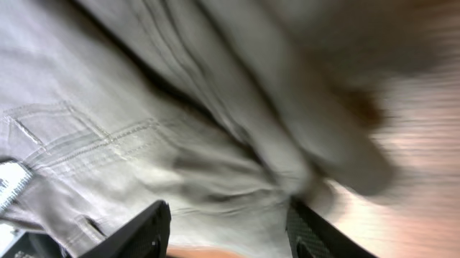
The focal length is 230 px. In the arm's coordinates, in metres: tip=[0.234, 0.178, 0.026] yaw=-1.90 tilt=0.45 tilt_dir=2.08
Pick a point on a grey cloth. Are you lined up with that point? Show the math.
Grey cloth: at (120, 149)
Going straight down, the gripper lands at: (247, 157)
Error right in the image ≈ -0.081 m
Error up in the image ≈ -0.021 m (measured parallel to the ground, though from here the point appears above the landing spot)
Image right, in the arm's axes = (cos(yaw), sin(yaw)) = (cos(-1.90), sin(-1.90)) = (-0.323, -0.946)
Image up, in the arm's axes = (-sin(yaw), cos(yaw)) = (0.946, -0.323)
Move = error right × image right + error up × image up = -0.081 × (-0.323, -0.946) + (-0.021) × (0.946, -0.323) = (0.006, 0.083) m
Target = tip + move = (0.234, 0.178) + (0.006, 0.083) = (0.240, 0.261) m
Length of the move = √(0.006² + 0.083²) = 0.083 m
Lined up (within 0.02 m)? 0.083 ≥ 0.02, so no
